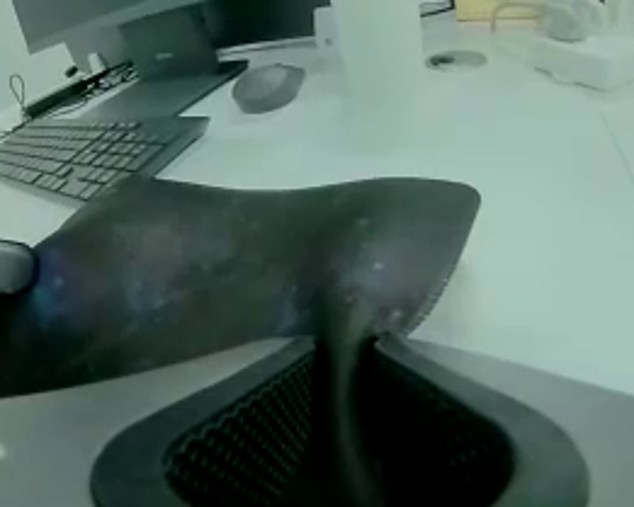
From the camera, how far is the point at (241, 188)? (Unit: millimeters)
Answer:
roughly 248 millimeters
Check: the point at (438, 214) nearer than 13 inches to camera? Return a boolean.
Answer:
true
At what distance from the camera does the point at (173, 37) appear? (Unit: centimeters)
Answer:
roughly 42.0 centimeters
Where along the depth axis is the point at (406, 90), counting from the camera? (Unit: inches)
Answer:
roughly 11.2 inches
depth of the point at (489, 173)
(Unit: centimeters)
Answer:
roughly 19.9 centimeters
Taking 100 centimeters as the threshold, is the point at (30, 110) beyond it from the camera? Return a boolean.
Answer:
false
